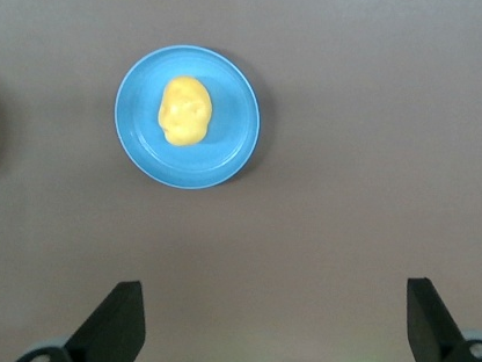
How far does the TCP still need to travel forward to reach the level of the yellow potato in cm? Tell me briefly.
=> Something like 41.3 cm.
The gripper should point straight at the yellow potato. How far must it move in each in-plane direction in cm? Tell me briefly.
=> That's 13.8 cm left and 2.6 cm up.
